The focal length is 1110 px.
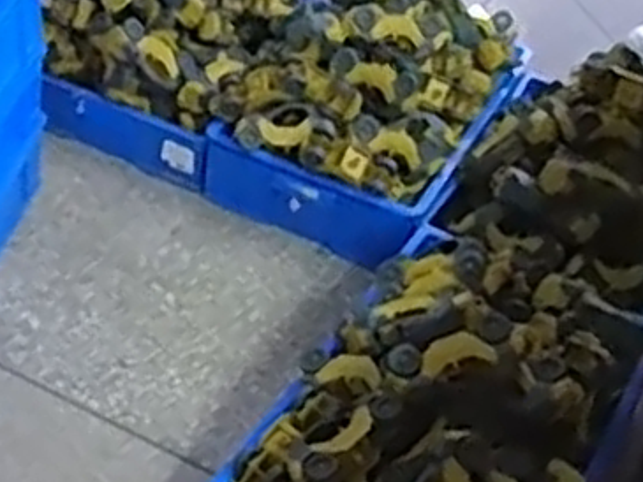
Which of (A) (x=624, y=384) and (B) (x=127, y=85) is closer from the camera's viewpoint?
(A) (x=624, y=384)

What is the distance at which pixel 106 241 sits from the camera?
1836 millimetres

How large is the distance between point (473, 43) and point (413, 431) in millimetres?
926

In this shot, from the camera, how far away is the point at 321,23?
6.357 ft

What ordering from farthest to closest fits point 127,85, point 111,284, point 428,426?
point 127,85, point 111,284, point 428,426

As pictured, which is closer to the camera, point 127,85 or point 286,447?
point 286,447

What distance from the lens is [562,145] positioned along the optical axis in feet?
5.805

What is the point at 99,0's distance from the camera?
6.447 ft

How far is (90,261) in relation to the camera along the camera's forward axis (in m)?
1.788

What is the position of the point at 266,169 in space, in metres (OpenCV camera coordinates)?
(-0.095, -0.119, 1.887)

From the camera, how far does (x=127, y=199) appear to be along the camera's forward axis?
6.348ft

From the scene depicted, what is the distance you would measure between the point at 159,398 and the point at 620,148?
81.2cm

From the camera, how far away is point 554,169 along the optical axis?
1696 mm

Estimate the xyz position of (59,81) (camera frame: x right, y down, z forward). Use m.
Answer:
(-0.470, -0.283, 1.970)

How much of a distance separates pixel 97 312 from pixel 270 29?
0.720m

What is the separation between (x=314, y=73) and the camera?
1.877 meters

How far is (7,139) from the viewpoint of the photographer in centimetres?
173.2

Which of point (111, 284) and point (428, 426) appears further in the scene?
point (111, 284)

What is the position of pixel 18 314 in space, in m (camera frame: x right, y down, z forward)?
(-0.466, 0.111, 1.670)

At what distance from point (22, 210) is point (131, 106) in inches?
10.71

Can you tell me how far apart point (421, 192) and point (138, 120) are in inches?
20.54

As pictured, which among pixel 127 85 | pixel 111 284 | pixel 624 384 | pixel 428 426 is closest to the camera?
pixel 428 426

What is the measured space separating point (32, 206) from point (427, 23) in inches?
29.73
